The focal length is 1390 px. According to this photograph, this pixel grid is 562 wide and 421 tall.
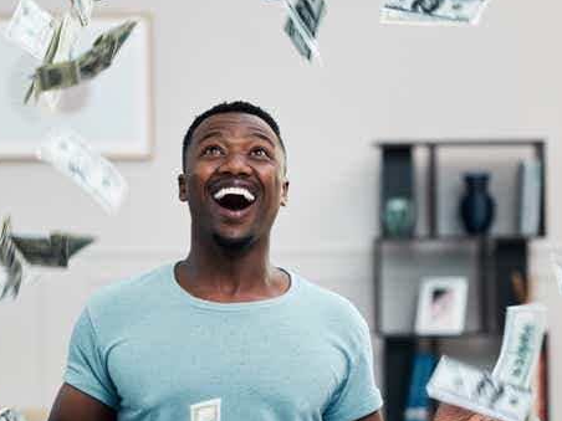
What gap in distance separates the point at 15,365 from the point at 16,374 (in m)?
0.04

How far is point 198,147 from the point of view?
2209 mm

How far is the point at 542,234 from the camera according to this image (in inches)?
208

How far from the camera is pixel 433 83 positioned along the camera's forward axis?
5.58m

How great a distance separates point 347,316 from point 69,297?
3.44 meters

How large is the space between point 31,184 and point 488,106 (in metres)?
1.85

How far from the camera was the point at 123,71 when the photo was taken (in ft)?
18.3

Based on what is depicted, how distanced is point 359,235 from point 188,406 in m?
3.52

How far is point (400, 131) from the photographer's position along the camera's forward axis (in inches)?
219

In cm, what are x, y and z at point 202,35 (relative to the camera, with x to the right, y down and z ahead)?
(-32, -70, 559)

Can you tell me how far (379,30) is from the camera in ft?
18.4

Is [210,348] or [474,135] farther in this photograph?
[474,135]

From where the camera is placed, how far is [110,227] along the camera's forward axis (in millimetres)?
5539

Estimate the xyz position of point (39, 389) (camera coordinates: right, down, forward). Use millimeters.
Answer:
(-965, 714, 5477)

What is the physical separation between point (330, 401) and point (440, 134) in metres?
3.51

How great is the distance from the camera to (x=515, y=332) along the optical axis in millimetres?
1626

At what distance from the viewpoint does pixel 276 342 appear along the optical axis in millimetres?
2128

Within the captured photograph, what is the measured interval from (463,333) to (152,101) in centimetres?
153

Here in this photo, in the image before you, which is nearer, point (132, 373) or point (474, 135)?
point (132, 373)

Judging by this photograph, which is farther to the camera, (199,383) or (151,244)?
(151,244)

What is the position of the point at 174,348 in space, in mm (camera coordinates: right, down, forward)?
(-162, 210, 2104)
